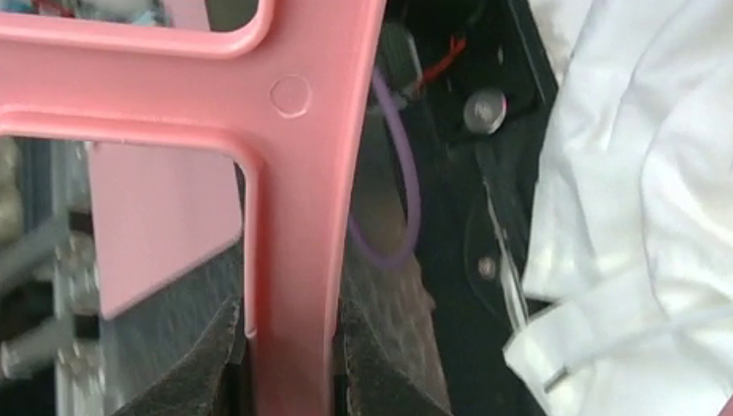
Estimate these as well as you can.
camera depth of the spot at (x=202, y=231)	24.0in
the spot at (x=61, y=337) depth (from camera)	26.8in
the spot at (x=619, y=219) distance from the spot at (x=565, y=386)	3.6in
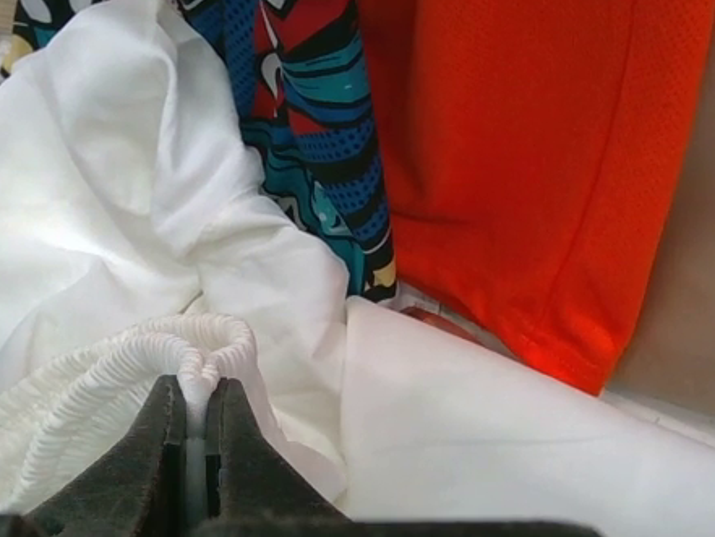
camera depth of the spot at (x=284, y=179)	10.8in
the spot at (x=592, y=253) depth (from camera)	10.0in
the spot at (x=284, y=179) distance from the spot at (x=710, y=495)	7.0in
